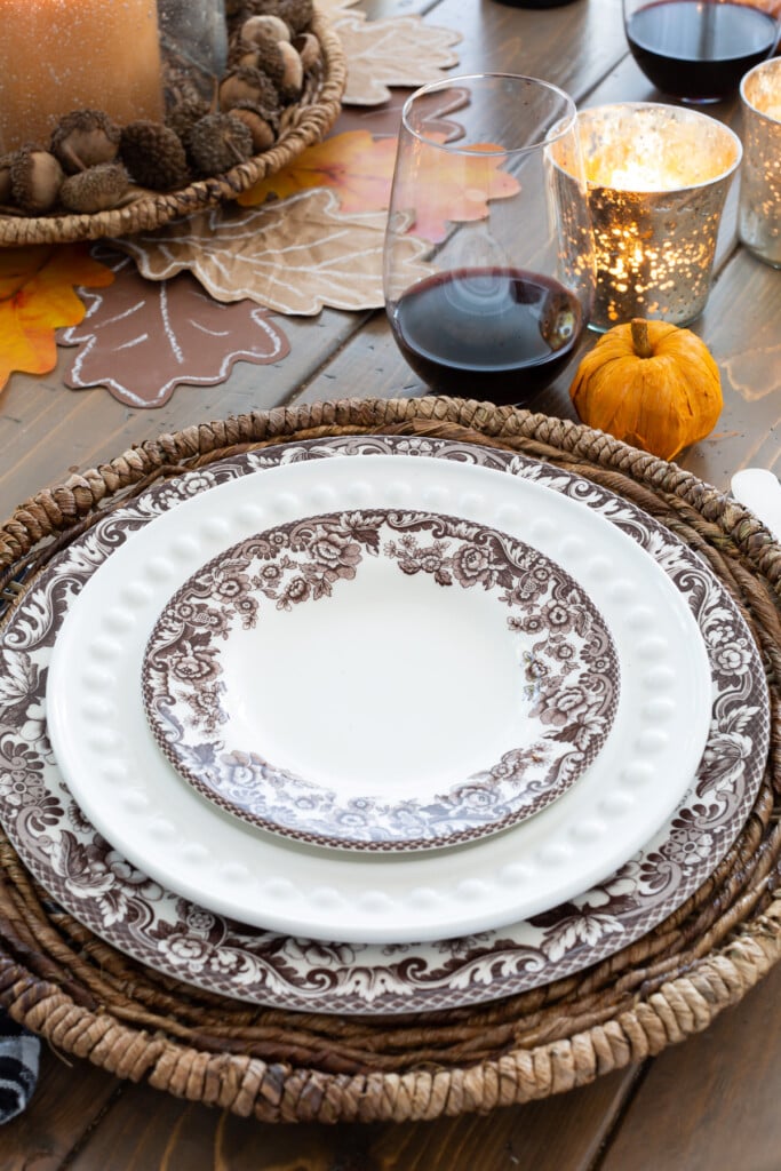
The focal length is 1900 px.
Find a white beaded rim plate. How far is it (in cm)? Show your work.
Position in the image: (342, 876)
Edge pixels: (47, 722), (708, 717)
Apparent span = √((708 − 47)² + (722 − 717)²) = 661 px
True span ≈ 19.8 cm
Depth = focal length × true span ÷ apparent span = 1900 × 19.8 ÷ 661 = 56.9 cm
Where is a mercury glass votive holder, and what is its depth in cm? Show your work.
Position in the image: (653, 207)
Edge pixels: (648, 318), (658, 104)
Apparent span = √((658 − 648)² + (318 − 104)²) = 214 px
True span ≈ 9.0 cm
Depth = focal length × true span ÷ apparent span = 1900 × 9.0 ÷ 214 = 79.9 cm
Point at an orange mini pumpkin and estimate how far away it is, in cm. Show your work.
Position in the image: (648, 387)
Edge pixels: (578, 371), (723, 403)
Apparent span = √((723 − 578)² + (403 − 371)²) = 148 px
True span ≈ 5.7 cm
Depth = focal length × true span ÷ apparent span = 1900 × 5.7 ÷ 148 = 73.2 cm
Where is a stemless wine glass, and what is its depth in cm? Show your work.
Position in the image: (489, 236)
Edge pixels: (487, 397), (489, 74)
Apparent span = √((489 − 487)² + (397 − 74)²) = 323 px
True span ≈ 12.3 cm
Depth = focal length × true span ÷ apparent span = 1900 × 12.3 ÷ 323 = 72.4 cm
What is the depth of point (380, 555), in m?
0.64
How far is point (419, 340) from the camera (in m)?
0.74
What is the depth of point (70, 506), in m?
0.66
